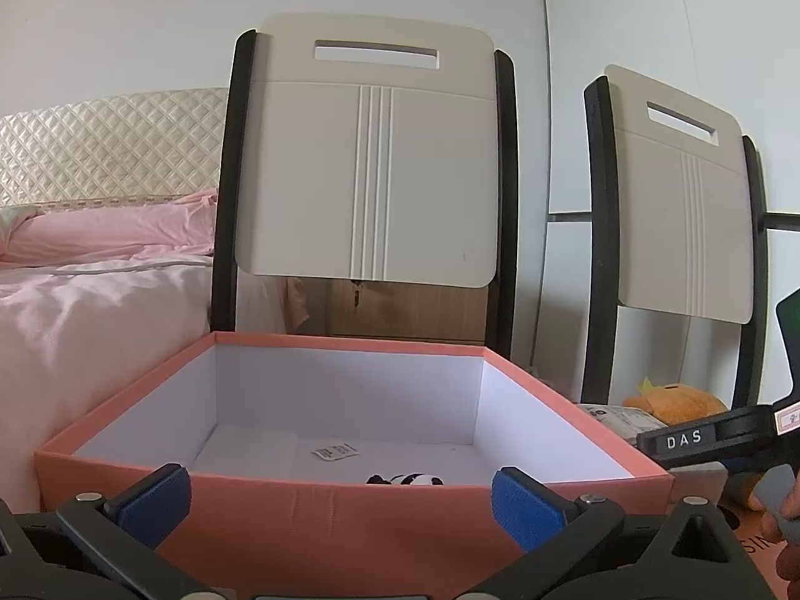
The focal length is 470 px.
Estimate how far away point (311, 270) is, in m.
0.497
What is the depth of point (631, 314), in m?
0.903
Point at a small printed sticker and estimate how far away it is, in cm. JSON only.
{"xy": [329, 452], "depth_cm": 47.3}
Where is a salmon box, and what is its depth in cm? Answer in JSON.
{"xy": [280, 427], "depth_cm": 50.5}
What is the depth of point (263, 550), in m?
0.173
